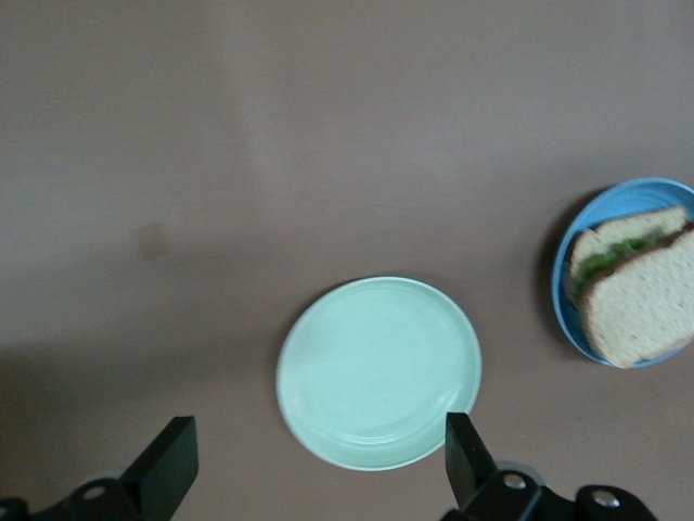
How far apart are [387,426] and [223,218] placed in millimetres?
261

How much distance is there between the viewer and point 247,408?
16.31 inches

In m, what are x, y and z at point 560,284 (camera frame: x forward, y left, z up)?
(0.432, -0.217, -0.020)

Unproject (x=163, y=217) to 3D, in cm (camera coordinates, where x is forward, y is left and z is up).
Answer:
(37.4, 16.8, 4.2)

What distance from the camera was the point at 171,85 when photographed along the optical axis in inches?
14.10

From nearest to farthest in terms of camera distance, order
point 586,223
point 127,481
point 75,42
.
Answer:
point 127,481 → point 75,42 → point 586,223

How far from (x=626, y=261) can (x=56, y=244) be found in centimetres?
52.4

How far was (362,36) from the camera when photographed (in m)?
0.374

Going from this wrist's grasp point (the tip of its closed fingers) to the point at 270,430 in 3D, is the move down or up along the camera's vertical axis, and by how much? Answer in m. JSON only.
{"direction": "down", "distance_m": 0.104}

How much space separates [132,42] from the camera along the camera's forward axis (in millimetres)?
348

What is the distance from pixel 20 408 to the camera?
1.257ft

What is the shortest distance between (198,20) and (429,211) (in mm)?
263

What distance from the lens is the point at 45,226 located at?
1.185ft

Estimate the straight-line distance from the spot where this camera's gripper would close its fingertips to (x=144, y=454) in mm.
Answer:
66

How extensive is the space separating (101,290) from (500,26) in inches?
17.36

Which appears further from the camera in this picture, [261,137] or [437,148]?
[437,148]

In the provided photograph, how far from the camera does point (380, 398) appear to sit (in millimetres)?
423

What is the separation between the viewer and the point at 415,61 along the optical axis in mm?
384

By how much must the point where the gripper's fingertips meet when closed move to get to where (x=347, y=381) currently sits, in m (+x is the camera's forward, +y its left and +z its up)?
(0.250, -0.007, -0.053)

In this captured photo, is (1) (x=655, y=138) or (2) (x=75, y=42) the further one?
(1) (x=655, y=138)

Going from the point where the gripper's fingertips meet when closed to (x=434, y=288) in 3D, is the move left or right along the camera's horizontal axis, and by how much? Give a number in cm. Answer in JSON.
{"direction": "right", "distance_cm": 8.9}

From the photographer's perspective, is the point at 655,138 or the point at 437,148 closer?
the point at 437,148

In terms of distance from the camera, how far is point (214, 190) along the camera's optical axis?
1.236ft

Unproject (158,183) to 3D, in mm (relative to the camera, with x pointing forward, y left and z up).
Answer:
(369, 169, 72)

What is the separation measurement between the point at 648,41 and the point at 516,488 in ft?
1.601

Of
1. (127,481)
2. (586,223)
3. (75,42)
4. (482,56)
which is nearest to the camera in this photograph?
(127,481)

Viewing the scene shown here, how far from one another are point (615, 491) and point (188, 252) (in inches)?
14.16
